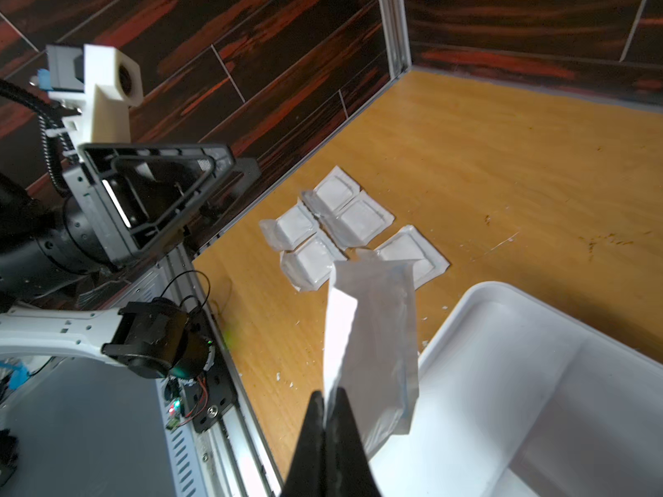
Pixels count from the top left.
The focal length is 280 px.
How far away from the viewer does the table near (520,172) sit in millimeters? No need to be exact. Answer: 446
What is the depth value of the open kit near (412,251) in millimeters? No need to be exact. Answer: 431
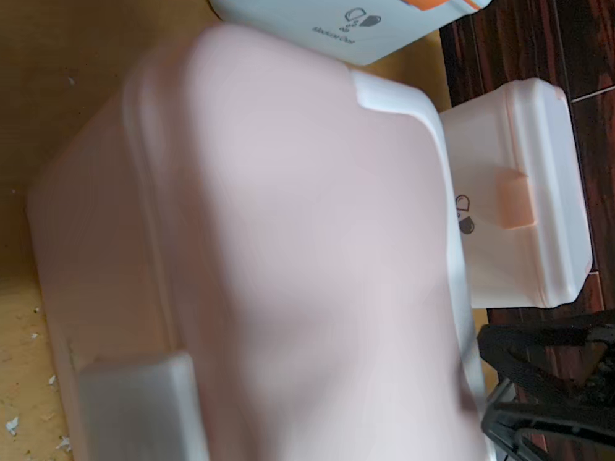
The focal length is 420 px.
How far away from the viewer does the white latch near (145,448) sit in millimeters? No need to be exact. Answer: 110
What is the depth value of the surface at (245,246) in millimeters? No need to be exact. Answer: 110
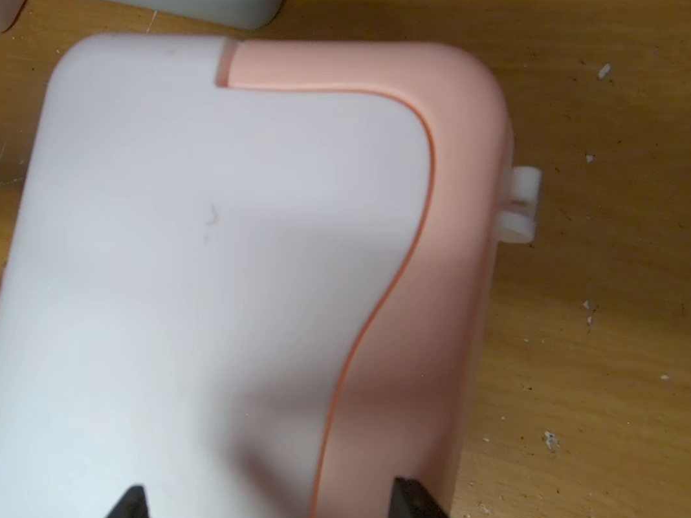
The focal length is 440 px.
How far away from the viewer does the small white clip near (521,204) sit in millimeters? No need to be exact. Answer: 123
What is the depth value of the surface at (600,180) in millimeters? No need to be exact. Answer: 257
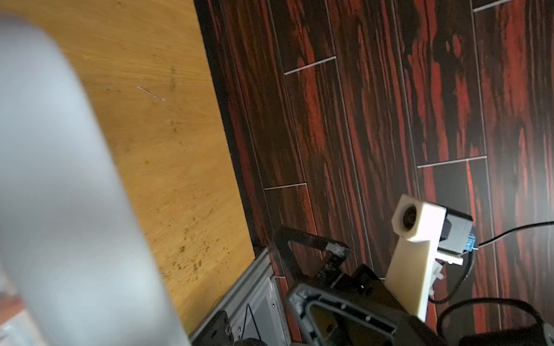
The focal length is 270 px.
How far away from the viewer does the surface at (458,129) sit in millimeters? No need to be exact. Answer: 479
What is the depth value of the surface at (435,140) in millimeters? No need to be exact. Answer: 496
